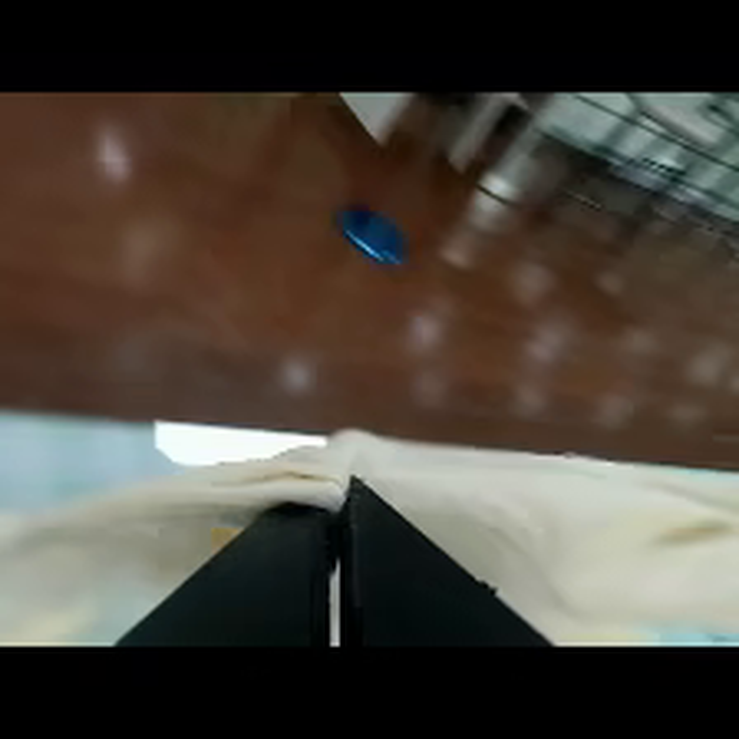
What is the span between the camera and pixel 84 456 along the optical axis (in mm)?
714

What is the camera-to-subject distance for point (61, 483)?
68.6cm

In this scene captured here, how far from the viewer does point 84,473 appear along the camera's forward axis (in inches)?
27.69

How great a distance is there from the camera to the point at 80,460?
710 mm
